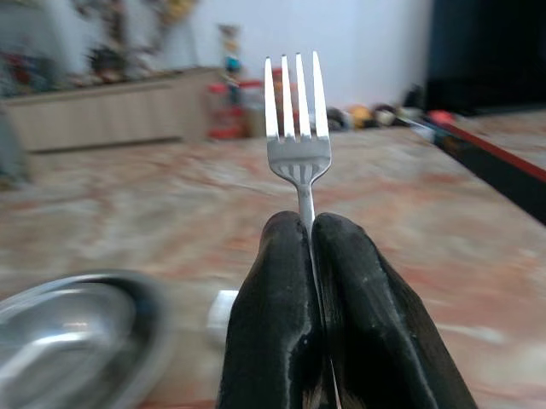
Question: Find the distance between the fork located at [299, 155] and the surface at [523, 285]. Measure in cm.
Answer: 30.3 cm.

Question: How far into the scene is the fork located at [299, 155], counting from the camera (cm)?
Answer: 12.6 cm.

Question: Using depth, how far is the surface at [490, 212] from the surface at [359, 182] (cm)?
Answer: 19.5 cm.

